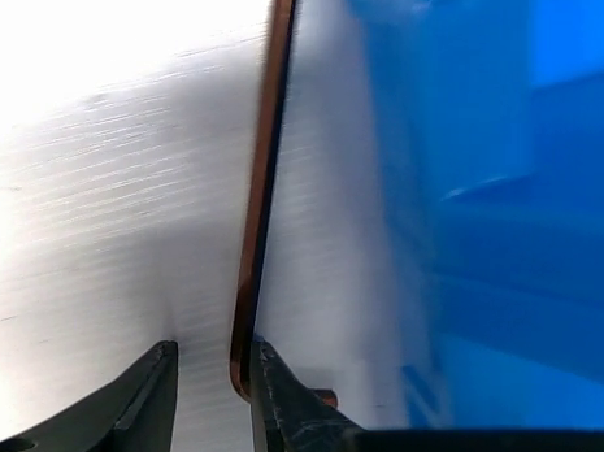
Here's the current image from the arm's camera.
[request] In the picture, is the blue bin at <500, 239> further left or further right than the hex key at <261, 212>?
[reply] Right.
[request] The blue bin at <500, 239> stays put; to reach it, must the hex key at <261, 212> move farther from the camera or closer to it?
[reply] Closer.
